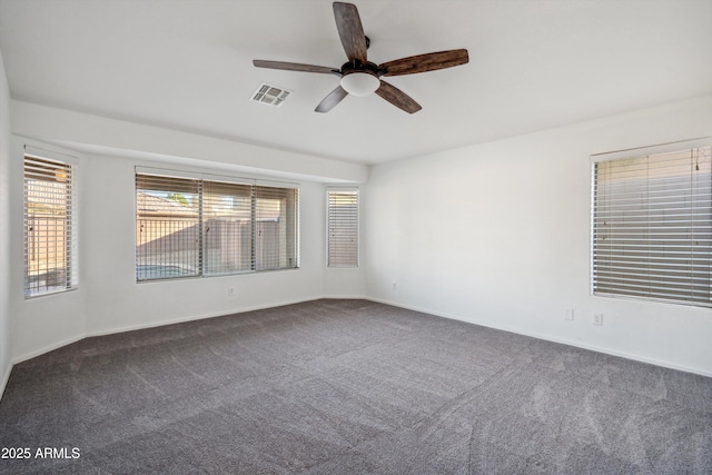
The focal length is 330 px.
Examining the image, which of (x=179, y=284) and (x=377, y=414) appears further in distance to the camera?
(x=179, y=284)

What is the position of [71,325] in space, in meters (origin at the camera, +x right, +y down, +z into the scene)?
(-3.26, 1.01, 3.82)

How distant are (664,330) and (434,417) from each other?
8.59ft

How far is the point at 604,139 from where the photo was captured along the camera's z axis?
3.55 meters

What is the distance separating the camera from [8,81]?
2.76 meters

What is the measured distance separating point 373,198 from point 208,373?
13.2 ft

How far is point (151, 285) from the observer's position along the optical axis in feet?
14.5

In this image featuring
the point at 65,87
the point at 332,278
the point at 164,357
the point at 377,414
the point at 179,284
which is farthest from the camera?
the point at 332,278

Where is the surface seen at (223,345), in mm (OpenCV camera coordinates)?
(-1505, 1221, 3768)

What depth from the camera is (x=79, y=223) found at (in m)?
3.88

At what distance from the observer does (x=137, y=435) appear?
213cm

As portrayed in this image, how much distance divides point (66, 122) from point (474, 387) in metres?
4.65

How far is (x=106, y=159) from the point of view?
160 inches

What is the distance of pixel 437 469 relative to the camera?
1.84 metres

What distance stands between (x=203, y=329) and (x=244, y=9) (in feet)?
12.3

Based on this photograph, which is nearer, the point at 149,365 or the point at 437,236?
the point at 149,365

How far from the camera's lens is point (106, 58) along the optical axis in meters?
2.38

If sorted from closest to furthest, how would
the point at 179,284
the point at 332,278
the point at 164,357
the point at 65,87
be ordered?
the point at 65,87
the point at 164,357
the point at 179,284
the point at 332,278

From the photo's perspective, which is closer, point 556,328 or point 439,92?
point 439,92

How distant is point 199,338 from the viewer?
399cm

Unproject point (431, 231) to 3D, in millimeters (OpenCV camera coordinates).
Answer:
(1179, -87, 5227)

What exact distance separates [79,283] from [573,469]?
16.2 feet

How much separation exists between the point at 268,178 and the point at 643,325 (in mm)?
5229
